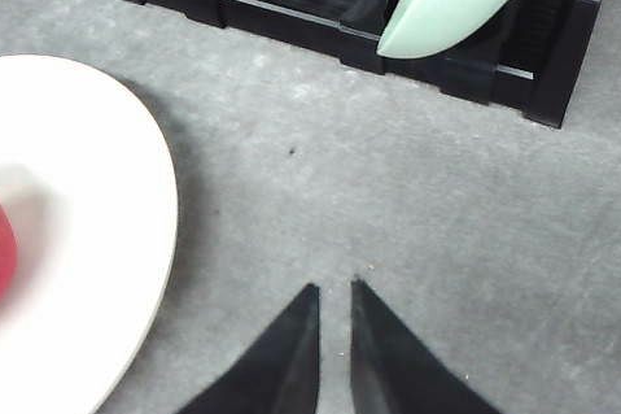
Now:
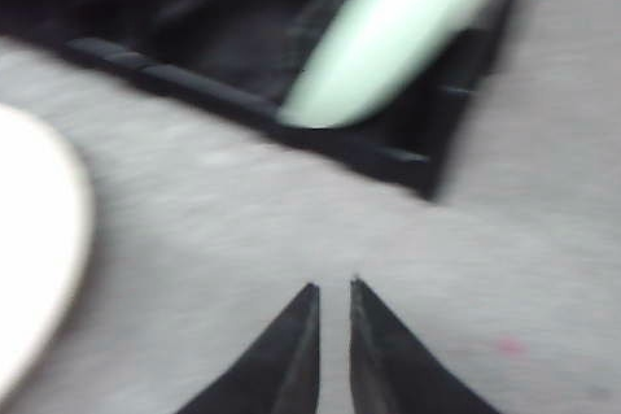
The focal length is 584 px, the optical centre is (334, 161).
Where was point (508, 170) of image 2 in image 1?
out of view
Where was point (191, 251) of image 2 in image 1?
[287, 200]
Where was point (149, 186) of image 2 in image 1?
[234, 131]
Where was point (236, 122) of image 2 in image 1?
[318, 49]
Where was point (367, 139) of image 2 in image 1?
[474, 57]
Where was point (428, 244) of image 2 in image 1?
[554, 174]
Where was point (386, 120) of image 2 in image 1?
[499, 33]
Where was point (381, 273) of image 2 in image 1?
[502, 212]
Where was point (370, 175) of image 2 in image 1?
[477, 97]
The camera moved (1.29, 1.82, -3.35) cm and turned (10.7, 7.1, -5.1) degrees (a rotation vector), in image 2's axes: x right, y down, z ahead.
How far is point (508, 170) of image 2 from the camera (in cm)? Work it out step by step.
In image 1: out of view, so can't triangulate
Depth: about 30.9 cm
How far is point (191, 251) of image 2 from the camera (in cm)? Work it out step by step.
In image 1: (287, 200)
Lens distortion: small
With the camera's turn undone = (287, 200) rotated by (-10.7, -7.1, 5.1) degrees = (202, 306)
Disparity in y = 306 - 251 = 55 px
Pixels from centre = 306 - 161 = 145 px
Depth = (focal length * move down - pixels from centre * move ahead) / disparity = (584 * 1.82 - 145 * (-3.35)) / 55 = (1062.88 - (-485.75)) / 55 = 1548.63 / 55 = 28.2 cm
